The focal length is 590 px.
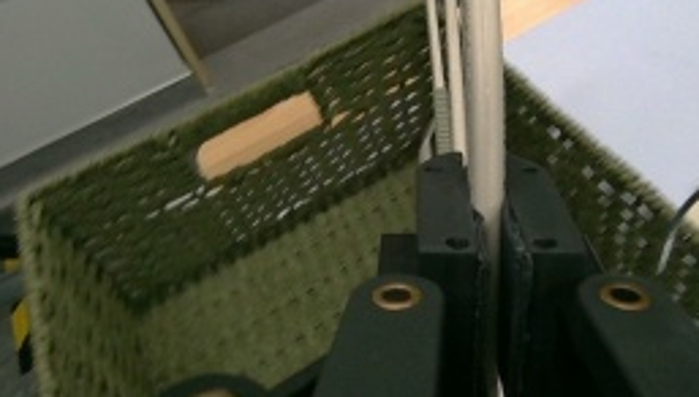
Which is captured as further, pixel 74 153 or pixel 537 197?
pixel 74 153

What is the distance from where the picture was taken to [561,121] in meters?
0.27

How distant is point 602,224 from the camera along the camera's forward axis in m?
0.28

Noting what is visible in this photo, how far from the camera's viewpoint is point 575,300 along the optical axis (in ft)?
0.23

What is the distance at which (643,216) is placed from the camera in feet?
0.80

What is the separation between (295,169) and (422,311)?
0.33m

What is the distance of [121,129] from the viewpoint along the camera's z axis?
1523mm

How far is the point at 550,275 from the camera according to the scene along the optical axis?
7.7 cm

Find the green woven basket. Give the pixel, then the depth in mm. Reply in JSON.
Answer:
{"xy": [248, 251], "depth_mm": 414}

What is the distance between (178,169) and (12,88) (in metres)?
1.19

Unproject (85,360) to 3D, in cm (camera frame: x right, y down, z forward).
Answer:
(-12.2, 7.6, 29.6)

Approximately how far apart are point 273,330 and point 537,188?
30.3cm

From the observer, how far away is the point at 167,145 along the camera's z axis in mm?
344

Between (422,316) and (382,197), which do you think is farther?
(382,197)

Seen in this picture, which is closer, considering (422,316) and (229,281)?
(422,316)

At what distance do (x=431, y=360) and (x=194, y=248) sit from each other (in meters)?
0.36

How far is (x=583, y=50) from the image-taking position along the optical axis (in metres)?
0.47

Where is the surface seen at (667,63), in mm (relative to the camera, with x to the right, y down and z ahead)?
(250, -105, 433)
